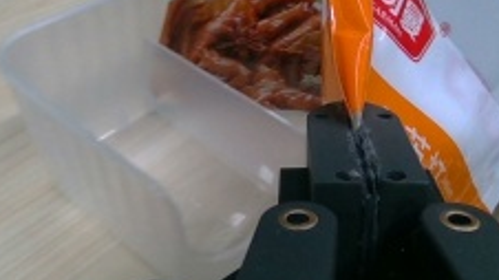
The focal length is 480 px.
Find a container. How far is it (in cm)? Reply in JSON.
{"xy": [164, 151], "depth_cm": 30.9}
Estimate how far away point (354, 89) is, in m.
0.106
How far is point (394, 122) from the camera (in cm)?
10.7
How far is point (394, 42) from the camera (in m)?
0.139
